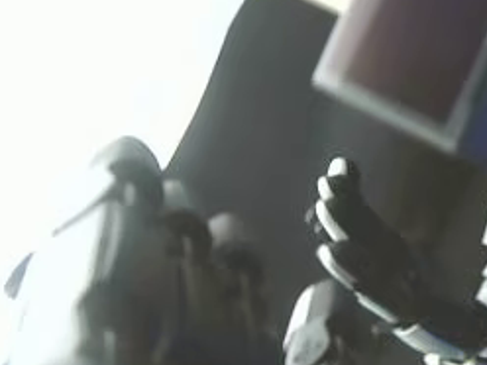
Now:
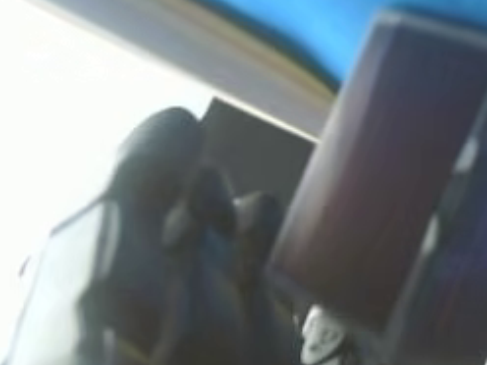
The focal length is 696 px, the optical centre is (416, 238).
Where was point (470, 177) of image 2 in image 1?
out of view
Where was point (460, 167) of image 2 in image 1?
out of view
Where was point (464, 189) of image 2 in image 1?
out of view
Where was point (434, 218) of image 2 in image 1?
out of view
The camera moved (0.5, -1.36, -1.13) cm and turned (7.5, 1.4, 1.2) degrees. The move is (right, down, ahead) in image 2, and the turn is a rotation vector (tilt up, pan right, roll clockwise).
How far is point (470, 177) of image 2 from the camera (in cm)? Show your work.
Match in image 1: out of view, so can't triangulate
Estimated depth ≈ 8.9 cm
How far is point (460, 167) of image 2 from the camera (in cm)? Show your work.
Match in image 1: out of view, so can't triangulate
Estimated depth ≈ 8.9 cm
